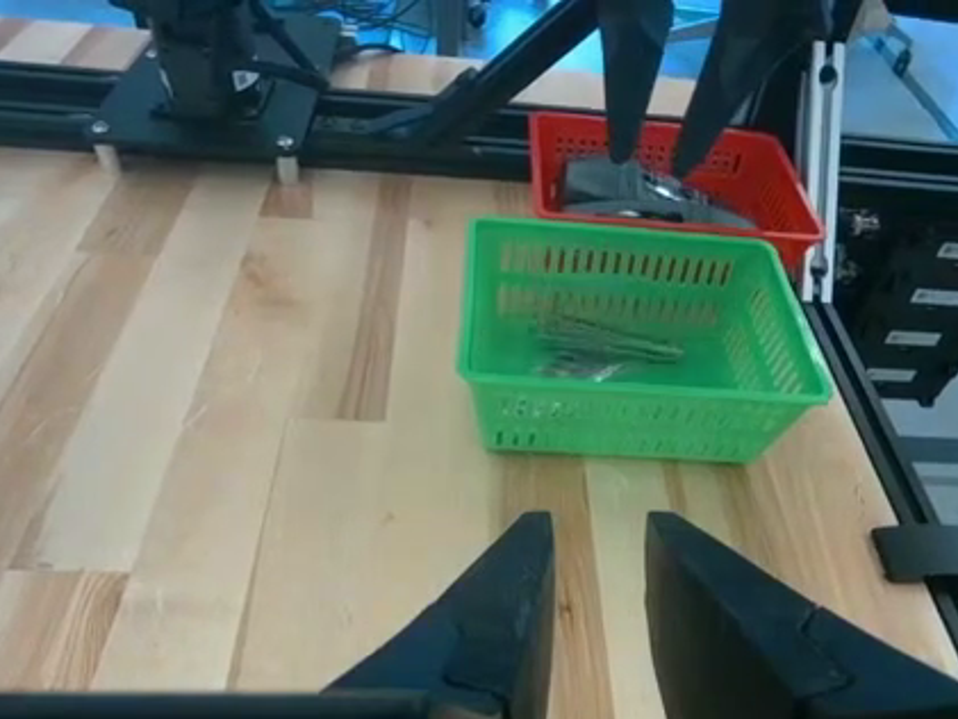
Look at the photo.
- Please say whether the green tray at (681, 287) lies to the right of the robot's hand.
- Yep
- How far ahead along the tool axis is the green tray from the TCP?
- 28.4 cm
